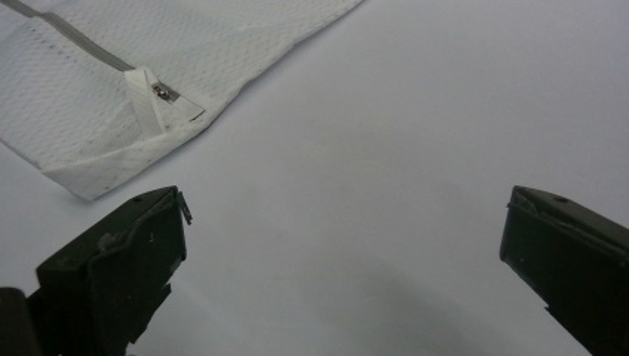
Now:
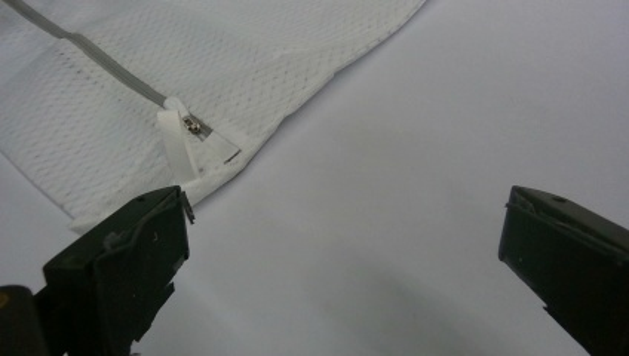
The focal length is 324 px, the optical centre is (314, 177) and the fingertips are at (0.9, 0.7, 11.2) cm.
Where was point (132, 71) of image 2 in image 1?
[104, 46]
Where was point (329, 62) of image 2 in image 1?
[288, 33]
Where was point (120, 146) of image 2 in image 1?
[93, 111]
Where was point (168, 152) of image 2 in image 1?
[137, 110]
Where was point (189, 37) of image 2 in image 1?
[159, 15]
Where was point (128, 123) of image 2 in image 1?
[100, 92]
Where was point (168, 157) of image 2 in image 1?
[137, 115]
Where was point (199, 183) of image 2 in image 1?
[166, 137]
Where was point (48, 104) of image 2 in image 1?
[21, 75]
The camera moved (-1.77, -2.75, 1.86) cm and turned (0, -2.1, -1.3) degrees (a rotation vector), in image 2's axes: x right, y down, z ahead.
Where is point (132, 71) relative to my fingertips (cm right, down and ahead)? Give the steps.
Same point in image 1: (104, 46)
Lens distortion: small
Without the rotation = (104, 46) rotated by (0, 2.1, 1.3) degrees = (123, 44)
Disparity in y = 44 − 71 = -27 px
Pixels from centre = 44 − 177 = -133 px
Depth = (focal length × move down − pixels from centre × move ahead) ÷ disparity = (324 × (-2.75) − (-133) × 1.86) ÷ (-27) = (-891 − (-247.38)) ÷ (-27) = -643.62 ÷ (-27) = 23.8 cm
Right of the camera = (x − centre x) × depth ÷ focal length = (132 − 314) × 23.8 ÷ 324 = -13.4 cm
Down from the camera = (y − centre y) × depth ÷ focal length = (71 − 177) × 23.8 ÷ 324 = -7.8 cm
Offset = (right, down, depth) − fingertips = (-13.4, -7.8, 23.8) − (0.9, 0.7, 11.2) = (-14.3, -8.5, 12.6) cm
Is that point where the fingertips would close? no
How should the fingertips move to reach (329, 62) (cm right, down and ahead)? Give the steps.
Same point in image 1: (288, 33)
Lens distortion: small
Without the rotation = (288, 33) rotated by (0, 2.1, 1.3) degrees = (303, 33)
Disparity in y = 33 − 62 = -29 px
Pixels from centre = 33 − 177 = -144 px
Depth = (focal length × move down − pixels from centre × move ahead) ÷ disparity = (324 × (-2.75) − (-144) × 1.86) ÷ (-29) = (-891 − (-267.84)) ÷ (-29) = -623.16 ÷ (-29) = 21.5 cm
Right of the camera = (x − centre x) × depth ÷ focal length = (329 − 314) × 21.5 ÷ 324 = 1.0 cm
Down from the camera = (y − centre y) × depth ÷ focal length = (62 − 177) × 21.5 ÷ 324 = -7.6 cm
Offset = (right, down, depth) − fingertips = (1.0, -7.6, 21.5) − (0.9, 0.7, 11.2) = (0.1, -8.3, 10.3) cm
Is that point where the fingertips would close? no
